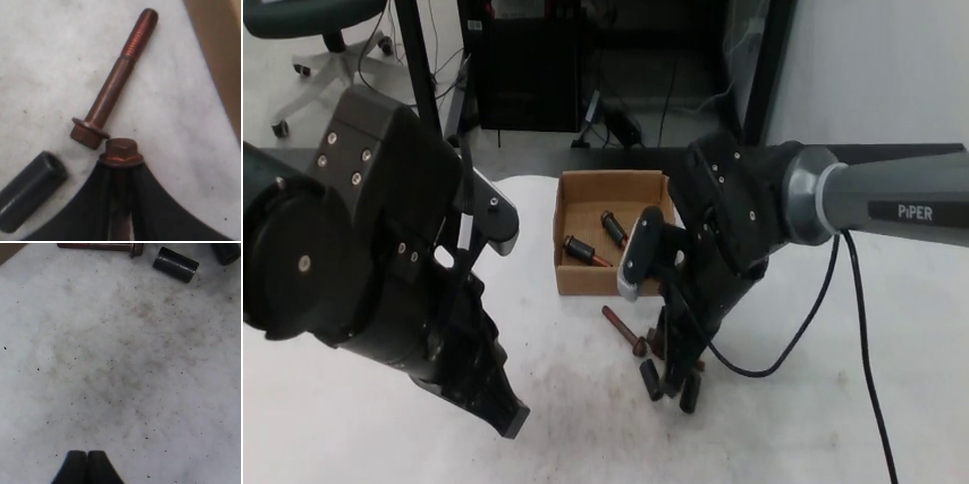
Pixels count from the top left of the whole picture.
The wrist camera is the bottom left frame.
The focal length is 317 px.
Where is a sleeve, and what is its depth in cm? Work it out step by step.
Pixel: (175, 265)
Opposite edges: (157, 256), (194, 273)
Span in the image = √((194 − 157)² + (273 − 256)²) = 41 px
True span ≈ 3.3 cm
Distance = focal length × true span / span in the image = 317 × 3.3 / 41 = 25.5 cm
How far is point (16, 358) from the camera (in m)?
0.265
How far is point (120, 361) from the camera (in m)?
0.261
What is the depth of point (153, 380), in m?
0.257
